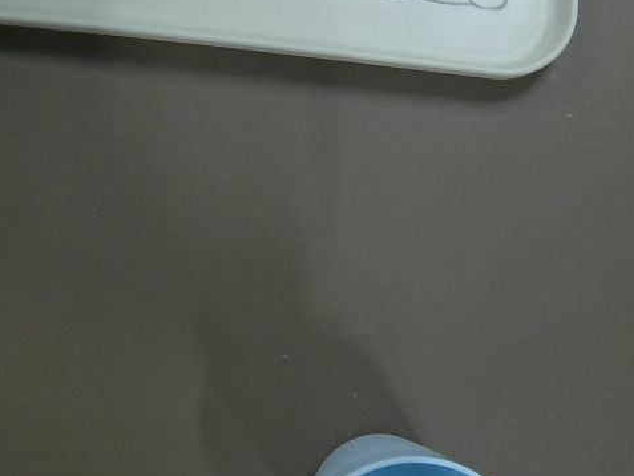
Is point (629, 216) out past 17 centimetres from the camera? yes
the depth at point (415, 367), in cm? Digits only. 26.0
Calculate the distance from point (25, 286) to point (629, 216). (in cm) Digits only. 26.0
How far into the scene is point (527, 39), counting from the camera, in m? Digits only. 0.275
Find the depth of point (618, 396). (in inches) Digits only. 10.2
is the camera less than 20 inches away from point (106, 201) yes
